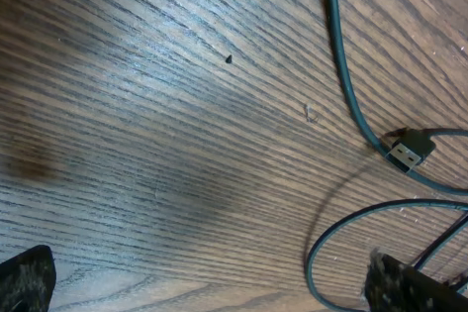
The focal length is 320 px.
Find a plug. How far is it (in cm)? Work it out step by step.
Location: (415, 146)
Endpoints: (395, 164), (425, 134)
Apparent size = √((425 − 395)² + (164 − 134)²) = 42 px
Actual size ≈ 2.1 cm
Distance from the camera = focal length × actual size ÷ apparent size = 320 × 2.1 ÷ 42 = 16.0 cm
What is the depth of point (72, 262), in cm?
13.0
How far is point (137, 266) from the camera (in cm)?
14.2
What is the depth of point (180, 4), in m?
0.109
